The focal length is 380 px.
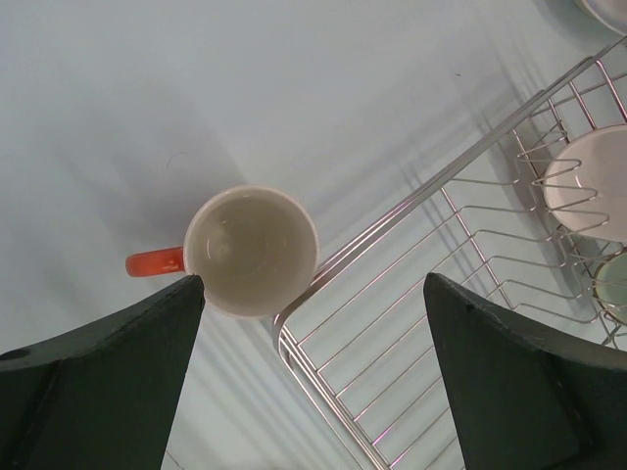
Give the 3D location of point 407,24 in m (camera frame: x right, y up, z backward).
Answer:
(0.090, 0.214, -0.380)

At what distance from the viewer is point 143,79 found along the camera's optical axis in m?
0.302

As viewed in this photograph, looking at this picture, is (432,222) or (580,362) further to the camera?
(432,222)

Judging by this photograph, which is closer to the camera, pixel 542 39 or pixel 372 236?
pixel 372 236

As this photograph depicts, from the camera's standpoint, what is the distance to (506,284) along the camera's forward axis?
41.9 cm

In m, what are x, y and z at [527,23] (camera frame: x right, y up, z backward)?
(0.241, 0.246, -0.433)

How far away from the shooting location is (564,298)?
0.444 meters

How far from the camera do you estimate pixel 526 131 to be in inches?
16.85

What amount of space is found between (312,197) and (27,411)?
29.7 centimetres

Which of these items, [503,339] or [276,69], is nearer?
[503,339]

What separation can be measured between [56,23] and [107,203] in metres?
0.137

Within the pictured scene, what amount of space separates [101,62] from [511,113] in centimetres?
40.4

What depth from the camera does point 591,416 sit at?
2.34 inches

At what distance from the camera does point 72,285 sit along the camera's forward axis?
0.285 meters

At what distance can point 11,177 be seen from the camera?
27.3cm

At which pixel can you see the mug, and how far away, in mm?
[252, 251], 322 mm

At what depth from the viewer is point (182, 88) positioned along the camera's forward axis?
1.021 ft

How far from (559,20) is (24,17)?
0.537m
